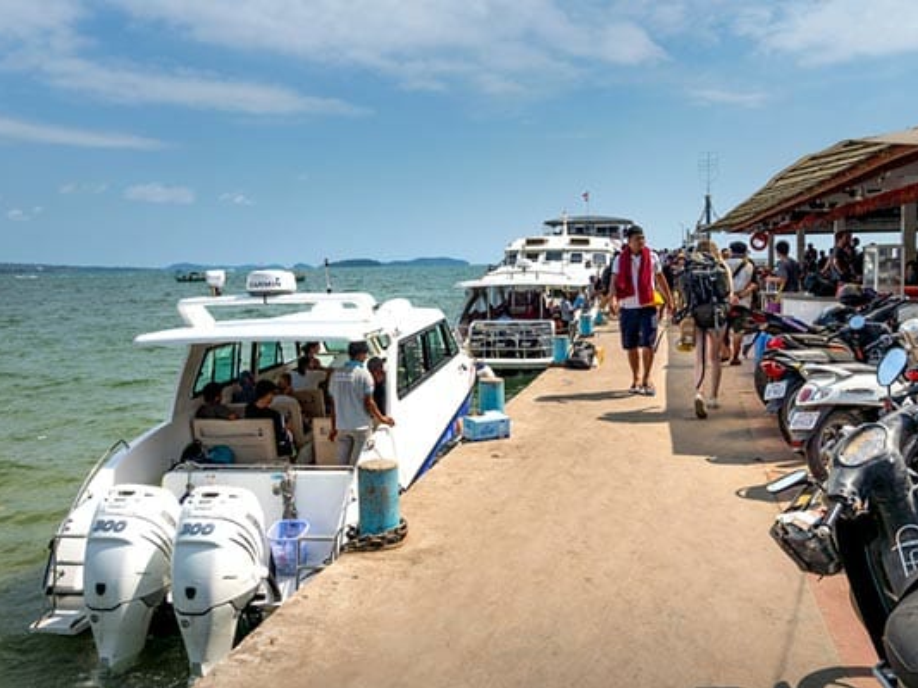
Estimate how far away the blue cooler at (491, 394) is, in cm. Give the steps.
Edge pixels: (491, 377), (491, 411)
Real size: about 35.6 cm
Size in pixels = 411 - 377 = 34 px
Focal length: about 890 px
Depth = focal length * real size / size in pixels = 890 * 35.6 / 34 = 931.9 cm
